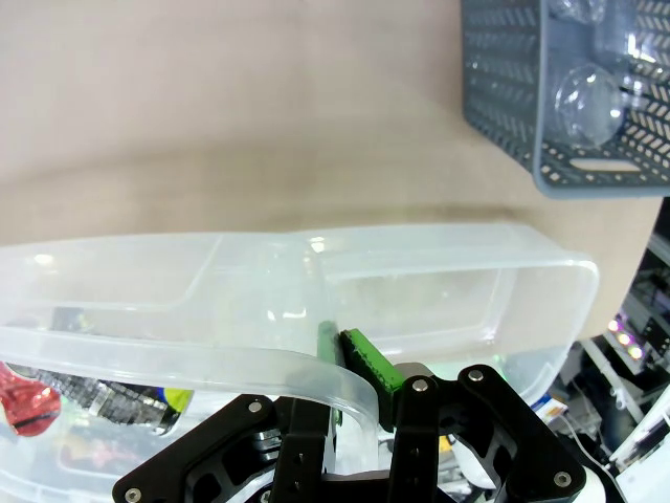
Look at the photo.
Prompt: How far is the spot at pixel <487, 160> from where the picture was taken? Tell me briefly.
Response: About 12.5 inches from the camera.

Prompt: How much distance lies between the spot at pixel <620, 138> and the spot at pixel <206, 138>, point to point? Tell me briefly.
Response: Approximately 15.8 inches.

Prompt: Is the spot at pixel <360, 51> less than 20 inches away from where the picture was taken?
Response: Yes

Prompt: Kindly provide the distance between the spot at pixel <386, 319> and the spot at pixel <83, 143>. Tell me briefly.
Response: It's about 13.5 inches.

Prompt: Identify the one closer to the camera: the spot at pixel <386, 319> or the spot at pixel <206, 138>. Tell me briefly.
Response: The spot at pixel <206, 138> is nearer.

